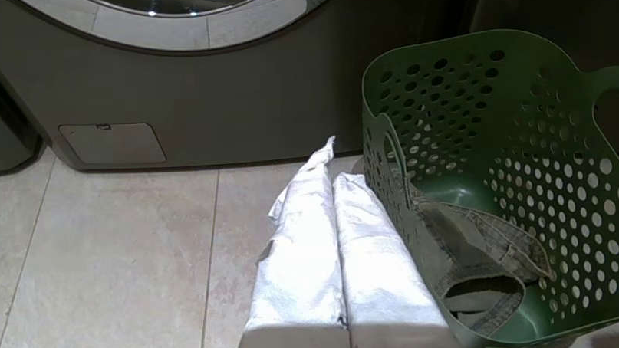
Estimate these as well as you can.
Input: Which is the more distant of point x=471, y=282 and point x=219, y=152? Answer in JSON.
Output: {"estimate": "point x=219, y=152"}
Input: Give the depth of point x=94, y=199 relative to the camera. [inches] Round it. Answer in JSON.
Output: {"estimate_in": 36}
Input: Quick one: point x=75, y=57 or point x=205, y=155, which is farther out from the camera? Answer in JSON.
Output: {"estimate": "point x=205, y=155"}
Input: How far does the camera sit from point x=137, y=142 in inches? Round it. Answer in JSON.
Output: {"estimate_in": 33}
Input: Guess how far point x=588, y=338 is from the lens. [inches] Round it. Answer in JSON.
Output: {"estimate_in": 29}
